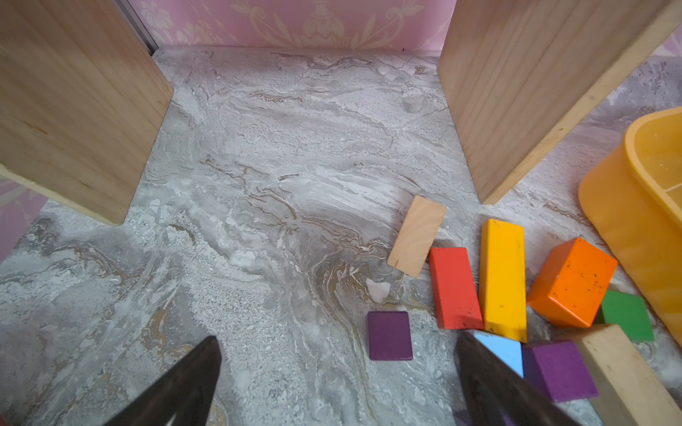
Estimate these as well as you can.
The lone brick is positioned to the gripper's right.
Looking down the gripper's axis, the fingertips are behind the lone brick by 2.0 inches.
